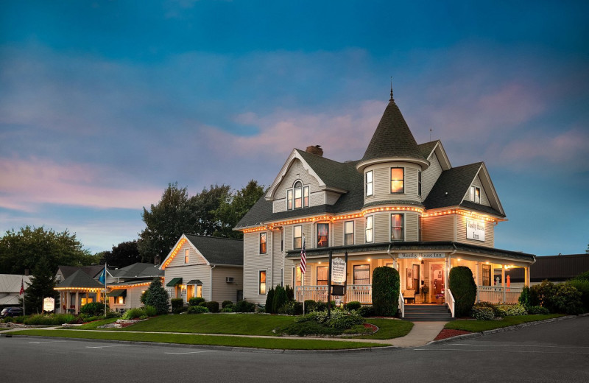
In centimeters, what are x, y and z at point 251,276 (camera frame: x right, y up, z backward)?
(-352, -696, -4453)

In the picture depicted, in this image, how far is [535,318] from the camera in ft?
91.9

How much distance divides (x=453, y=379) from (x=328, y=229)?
89.2 ft

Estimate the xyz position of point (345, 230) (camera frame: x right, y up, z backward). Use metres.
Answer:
(3.61, -2.73, -38.41)

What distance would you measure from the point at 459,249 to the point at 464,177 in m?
7.74

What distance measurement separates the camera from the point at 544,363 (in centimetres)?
1427

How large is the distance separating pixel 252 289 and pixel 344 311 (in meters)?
18.2

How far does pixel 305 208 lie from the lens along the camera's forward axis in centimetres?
4075

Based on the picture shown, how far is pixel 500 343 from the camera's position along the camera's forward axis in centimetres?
2000

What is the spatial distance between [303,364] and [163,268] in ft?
126

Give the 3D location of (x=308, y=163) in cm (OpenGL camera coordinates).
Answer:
(102, 207, -4072)

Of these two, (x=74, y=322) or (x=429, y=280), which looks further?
(x=74, y=322)

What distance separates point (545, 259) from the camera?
184 feet

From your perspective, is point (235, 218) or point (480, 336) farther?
point (235, 218)

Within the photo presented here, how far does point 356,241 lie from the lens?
37344mm

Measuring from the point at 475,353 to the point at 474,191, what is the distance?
22.0 meters

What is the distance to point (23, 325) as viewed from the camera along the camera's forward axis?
45438 mm

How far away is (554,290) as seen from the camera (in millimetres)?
32562

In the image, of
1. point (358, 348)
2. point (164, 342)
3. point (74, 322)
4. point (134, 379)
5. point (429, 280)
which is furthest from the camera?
point (74, 322)

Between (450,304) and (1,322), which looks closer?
(450,304)

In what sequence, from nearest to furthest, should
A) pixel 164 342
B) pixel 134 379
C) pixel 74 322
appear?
pixel 134 379
pixel 164 342
pixel 74 322

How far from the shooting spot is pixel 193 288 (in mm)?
47844

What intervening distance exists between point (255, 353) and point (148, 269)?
49.5 metres
